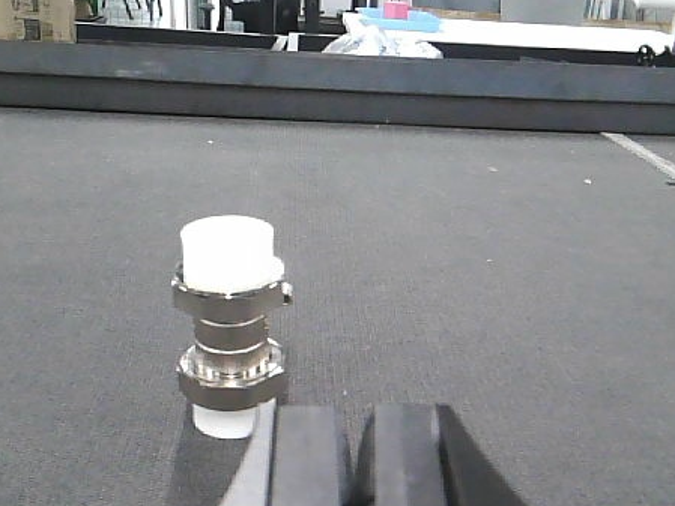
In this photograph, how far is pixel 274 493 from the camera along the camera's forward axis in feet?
0.30

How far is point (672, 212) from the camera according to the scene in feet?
2.16

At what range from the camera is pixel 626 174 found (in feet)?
2.48

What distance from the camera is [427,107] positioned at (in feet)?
3.09

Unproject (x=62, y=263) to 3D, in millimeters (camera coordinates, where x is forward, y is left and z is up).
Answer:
(505, 184, -7)

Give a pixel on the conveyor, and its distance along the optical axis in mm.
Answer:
(550, 299), 487 mm

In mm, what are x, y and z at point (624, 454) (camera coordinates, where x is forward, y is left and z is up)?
(338, -131, -92)

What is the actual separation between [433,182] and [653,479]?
432 millimetres

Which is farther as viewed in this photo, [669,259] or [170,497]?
[669,259]

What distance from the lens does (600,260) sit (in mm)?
554

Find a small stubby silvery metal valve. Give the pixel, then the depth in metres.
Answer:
[232,332], 0.378 metres

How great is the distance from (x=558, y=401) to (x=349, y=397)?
0.391ft

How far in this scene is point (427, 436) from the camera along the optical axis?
10.1 cm

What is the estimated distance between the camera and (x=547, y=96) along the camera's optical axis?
95.0 centimetres

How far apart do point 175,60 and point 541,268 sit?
590 mm

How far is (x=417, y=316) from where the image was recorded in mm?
454

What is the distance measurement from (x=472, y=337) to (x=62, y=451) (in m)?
0.23

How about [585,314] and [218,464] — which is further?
[585,314]

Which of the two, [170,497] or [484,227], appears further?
[484,227]
